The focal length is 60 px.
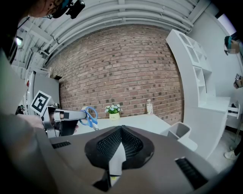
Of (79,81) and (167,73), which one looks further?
(79,81)

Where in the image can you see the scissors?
(90, 117)

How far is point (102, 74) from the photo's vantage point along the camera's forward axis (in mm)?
730

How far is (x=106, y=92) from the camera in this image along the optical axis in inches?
28.79

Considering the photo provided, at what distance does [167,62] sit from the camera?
65.3cm

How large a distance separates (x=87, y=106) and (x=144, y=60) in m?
1.032

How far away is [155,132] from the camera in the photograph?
305 millimetres

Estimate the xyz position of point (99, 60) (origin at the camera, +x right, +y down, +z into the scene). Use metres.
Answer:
(-0.328, -0.548, 0.729)

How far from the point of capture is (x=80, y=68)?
2.485ft

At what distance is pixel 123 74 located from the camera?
0.709 m

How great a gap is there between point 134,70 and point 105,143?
77.7 cm

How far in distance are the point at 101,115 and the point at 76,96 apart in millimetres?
511

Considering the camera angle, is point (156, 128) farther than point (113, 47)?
No

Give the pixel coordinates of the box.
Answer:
(180, 130)

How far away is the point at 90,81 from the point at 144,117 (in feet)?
2.724

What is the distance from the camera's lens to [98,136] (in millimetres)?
65

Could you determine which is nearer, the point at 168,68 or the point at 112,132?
the point at 112,132

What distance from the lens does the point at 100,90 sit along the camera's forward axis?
0.736m

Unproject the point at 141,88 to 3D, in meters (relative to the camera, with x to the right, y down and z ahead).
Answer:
(0.250, -0.109, 0.696)
